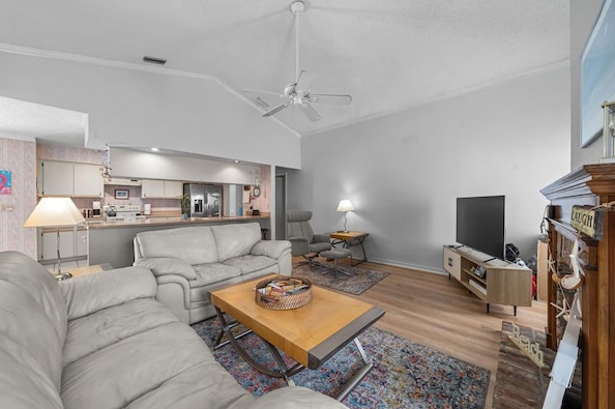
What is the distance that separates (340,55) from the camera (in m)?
3.19

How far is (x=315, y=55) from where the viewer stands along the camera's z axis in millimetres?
3236

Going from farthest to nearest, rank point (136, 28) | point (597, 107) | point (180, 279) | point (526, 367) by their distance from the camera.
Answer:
point (136, 28)
point (180, 279)
point (526, 367)
point (597, 107)

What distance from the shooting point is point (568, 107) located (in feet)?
9.96

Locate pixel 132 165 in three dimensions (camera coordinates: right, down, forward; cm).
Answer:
(-281, -62, 367)

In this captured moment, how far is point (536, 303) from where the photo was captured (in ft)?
9.03

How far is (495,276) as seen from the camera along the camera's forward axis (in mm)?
2432

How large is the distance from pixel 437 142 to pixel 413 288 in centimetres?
239

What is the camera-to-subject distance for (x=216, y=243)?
3105 millimetres

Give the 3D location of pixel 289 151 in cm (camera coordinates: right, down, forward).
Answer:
(-45, -128, 569)

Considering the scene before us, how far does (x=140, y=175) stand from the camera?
378 centimetres

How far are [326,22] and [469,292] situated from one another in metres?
3.78

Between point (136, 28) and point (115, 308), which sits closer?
point (115, 308)

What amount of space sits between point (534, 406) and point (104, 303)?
2729 millimetres

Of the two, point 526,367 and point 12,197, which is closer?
point 526,367

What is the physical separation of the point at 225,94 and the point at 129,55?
4.85 ft

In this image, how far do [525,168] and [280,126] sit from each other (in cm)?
443

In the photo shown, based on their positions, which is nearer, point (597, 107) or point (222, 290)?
point (597, 107)

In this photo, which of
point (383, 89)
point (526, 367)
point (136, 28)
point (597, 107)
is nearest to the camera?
point (597, 107)

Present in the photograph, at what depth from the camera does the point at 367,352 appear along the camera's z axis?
74.4 inches

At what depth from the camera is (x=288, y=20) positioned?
2.73 metres

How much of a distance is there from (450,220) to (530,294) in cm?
157

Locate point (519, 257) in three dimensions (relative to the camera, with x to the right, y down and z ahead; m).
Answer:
(2.86, 0.72, 3.22)
